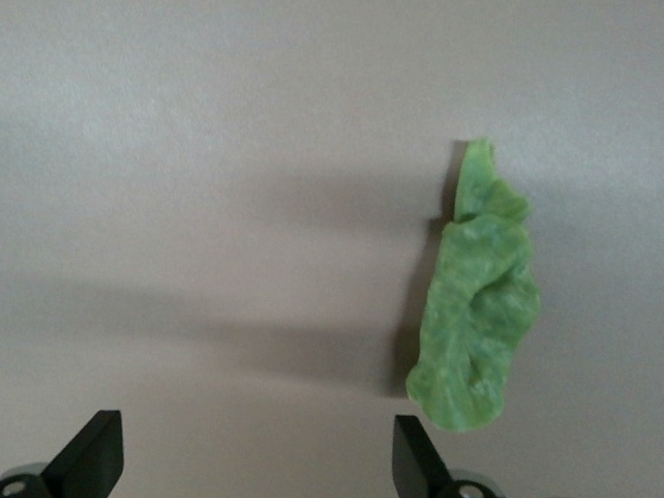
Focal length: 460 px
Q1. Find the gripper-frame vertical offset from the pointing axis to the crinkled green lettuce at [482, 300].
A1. Up 34 mm.

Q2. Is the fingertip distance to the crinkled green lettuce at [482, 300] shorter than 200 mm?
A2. Yes.

